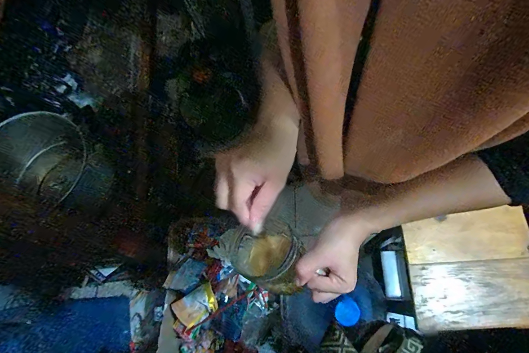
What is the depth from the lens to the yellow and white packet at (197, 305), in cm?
81.8
